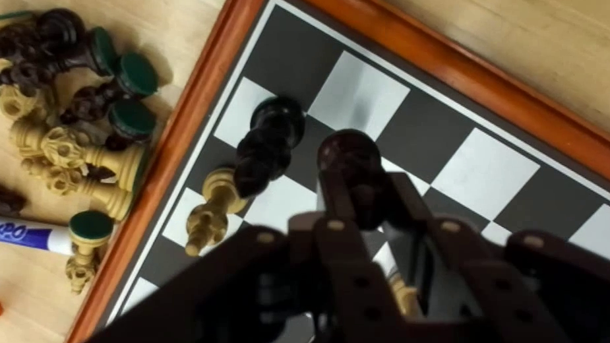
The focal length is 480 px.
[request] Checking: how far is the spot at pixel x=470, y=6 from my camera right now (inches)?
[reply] 9.9 inches
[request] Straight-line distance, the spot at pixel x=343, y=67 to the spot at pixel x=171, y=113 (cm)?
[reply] 10.4 centimeters
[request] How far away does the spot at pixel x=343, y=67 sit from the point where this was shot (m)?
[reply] 0.251 meters
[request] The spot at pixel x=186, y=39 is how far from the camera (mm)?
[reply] 273 millimeters
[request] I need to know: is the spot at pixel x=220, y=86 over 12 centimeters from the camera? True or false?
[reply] true
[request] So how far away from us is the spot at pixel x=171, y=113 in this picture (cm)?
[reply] 27.8 centimeters
